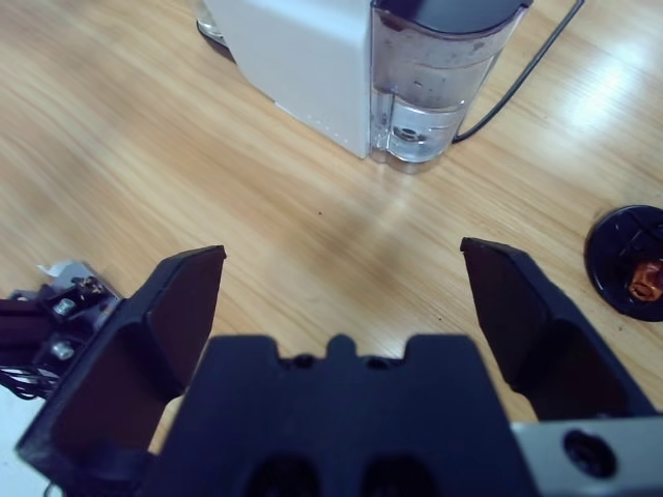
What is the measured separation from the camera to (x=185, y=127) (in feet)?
1.17

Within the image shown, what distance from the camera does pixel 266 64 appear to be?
28.6 cm

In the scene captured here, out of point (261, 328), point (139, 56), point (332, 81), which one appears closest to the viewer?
point (332, 81)

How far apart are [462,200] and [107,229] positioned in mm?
386

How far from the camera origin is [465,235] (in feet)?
1.01

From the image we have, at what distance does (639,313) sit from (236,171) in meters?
0.42

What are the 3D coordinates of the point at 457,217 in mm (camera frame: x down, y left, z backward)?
(-46, -118, -311)

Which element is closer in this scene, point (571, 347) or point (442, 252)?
point (571, 347)

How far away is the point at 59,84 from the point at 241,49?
286mm

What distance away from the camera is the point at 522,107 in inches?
12.84

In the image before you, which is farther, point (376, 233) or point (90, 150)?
point (90, 150)

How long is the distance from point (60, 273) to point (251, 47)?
1.008 feet

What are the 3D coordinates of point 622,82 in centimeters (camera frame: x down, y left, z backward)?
(-19.6, -30.6, -32.1)

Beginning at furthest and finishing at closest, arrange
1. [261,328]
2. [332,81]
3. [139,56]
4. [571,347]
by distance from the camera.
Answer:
[139,56]
[261,328]
[332,81]
[571,347]

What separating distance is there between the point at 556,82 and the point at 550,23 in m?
0.08

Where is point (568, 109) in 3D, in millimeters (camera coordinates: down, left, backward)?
(-163, -241, -321)

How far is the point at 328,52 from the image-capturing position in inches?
8.40

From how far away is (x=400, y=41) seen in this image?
6.91 inches

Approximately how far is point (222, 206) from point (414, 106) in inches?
8.65

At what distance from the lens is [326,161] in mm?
334

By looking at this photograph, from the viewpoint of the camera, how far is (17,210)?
356 millimetres

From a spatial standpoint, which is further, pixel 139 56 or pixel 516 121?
pixel 139 56

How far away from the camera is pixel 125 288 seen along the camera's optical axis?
1.068 feet
